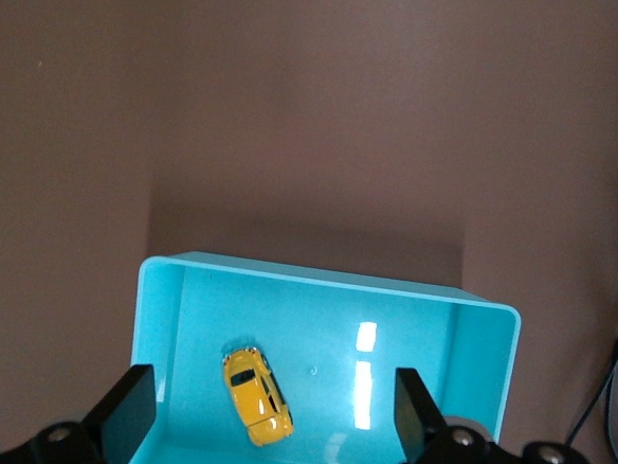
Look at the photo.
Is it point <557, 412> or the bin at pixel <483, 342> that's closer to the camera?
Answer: The bin at pixel <483, 342>.
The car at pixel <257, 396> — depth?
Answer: 41.5 centimetres.
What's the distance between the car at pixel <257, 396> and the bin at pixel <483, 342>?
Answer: 22.9 centimetres.
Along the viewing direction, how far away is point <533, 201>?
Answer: 43.5 centimetres.
